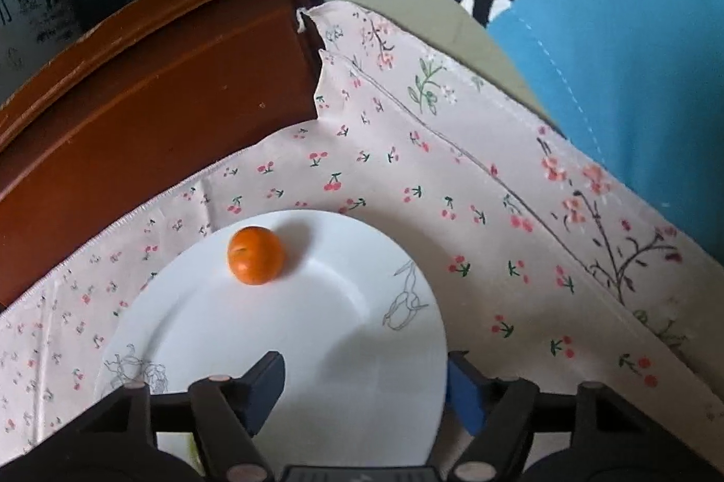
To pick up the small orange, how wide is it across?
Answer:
1.3in
